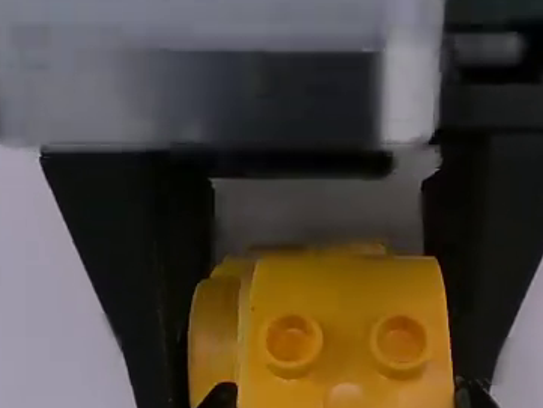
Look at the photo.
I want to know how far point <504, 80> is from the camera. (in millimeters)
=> 119 millimeters.
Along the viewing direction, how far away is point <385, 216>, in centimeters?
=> 17.9 centimeters.
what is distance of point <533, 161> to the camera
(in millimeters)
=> 102 millimeters.
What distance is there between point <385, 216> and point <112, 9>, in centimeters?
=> 13.5 centimeters.
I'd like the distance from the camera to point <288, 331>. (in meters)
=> 0.095 meters.
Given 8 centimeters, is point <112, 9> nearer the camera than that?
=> Yes.
